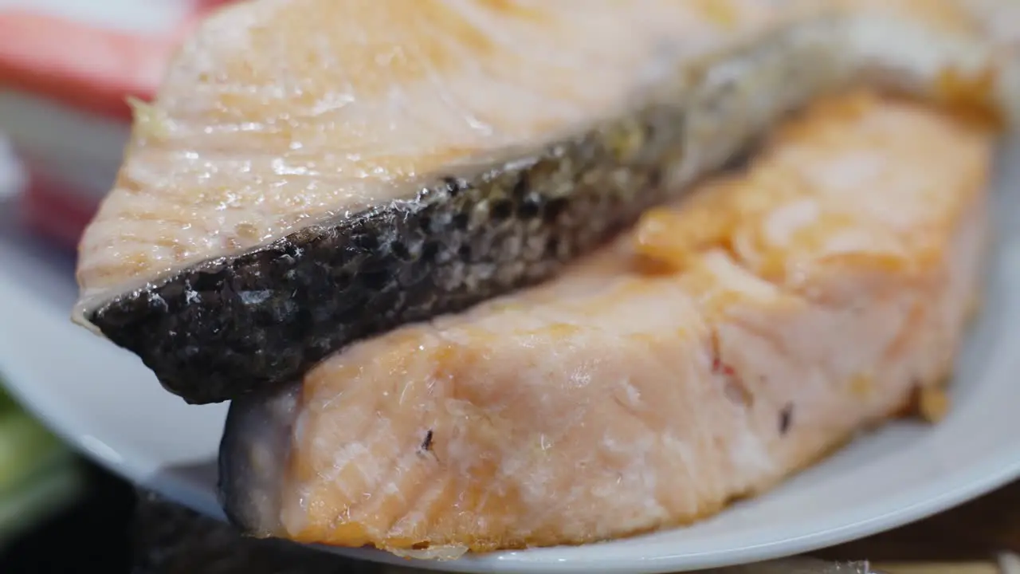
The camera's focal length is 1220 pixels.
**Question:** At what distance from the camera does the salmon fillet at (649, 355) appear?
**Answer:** The depth is 15.3 centimeters.

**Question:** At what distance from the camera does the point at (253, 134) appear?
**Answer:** The depth is 14.5 centimeters.

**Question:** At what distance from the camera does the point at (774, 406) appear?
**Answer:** The depth is 16.7 centimeters.

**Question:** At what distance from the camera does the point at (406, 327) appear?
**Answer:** The depth is 15.0 centimeters.

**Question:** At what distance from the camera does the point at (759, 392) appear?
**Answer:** The depth is 16.5 centimeters.

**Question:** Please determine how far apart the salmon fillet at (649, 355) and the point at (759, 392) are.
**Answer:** I get 2.1 centimeters.

